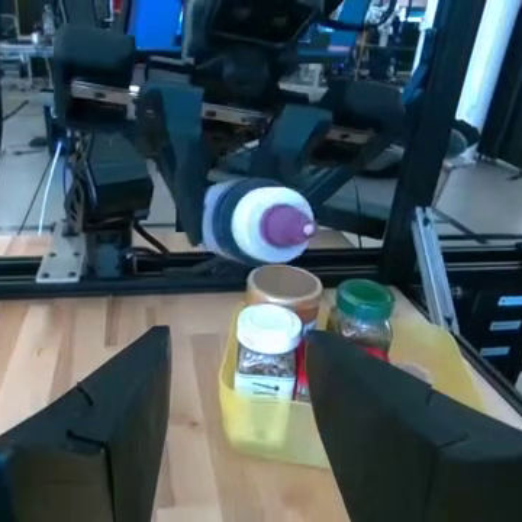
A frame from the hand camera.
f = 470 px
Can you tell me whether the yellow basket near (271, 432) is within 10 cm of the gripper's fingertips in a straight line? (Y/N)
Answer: N
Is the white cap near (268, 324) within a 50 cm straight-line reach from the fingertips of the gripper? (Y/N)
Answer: Y
